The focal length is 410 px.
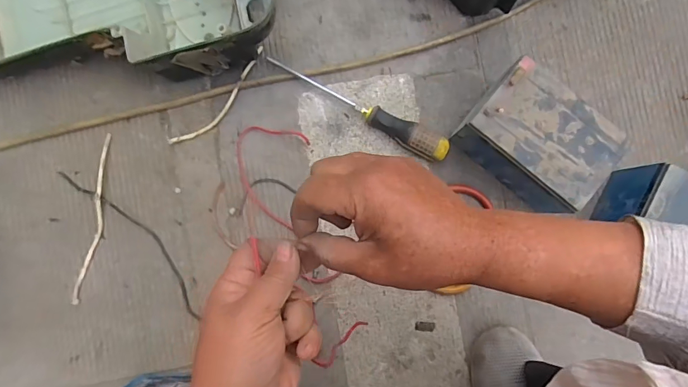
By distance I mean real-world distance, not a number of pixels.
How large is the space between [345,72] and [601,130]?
1.013ft

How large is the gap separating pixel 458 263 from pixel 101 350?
504mm

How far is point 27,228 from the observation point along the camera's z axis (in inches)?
21.47

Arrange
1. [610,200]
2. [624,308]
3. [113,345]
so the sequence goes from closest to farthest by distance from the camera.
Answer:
[624,308] → [610,200] → [113,345]

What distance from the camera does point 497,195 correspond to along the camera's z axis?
0.521 meters

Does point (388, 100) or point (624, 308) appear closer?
point (624, 308)

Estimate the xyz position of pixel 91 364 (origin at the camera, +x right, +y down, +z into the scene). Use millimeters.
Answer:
(-314, 214, 534)

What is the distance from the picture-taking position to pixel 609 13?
0.531 meters

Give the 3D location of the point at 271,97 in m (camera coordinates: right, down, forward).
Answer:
(-0.093, -0.125, 0.543)

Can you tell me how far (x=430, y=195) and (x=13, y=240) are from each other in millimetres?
559

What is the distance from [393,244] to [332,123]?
0.331 metres

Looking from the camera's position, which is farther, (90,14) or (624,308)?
(90,14)

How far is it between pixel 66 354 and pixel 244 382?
1.377ft

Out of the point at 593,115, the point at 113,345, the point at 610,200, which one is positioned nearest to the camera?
the point at 593,115

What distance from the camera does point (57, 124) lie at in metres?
0.556

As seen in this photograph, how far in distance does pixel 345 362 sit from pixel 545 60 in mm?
469

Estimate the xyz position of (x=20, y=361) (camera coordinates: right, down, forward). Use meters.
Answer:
(-0.406, 0.211, 0.542)

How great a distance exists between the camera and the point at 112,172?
0.546m

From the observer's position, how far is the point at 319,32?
543 millimetres

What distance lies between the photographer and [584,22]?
0.531 metres

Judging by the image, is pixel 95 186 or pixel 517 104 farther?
pixel 95 186

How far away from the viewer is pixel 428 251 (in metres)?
0.230

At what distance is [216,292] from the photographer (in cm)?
27.7
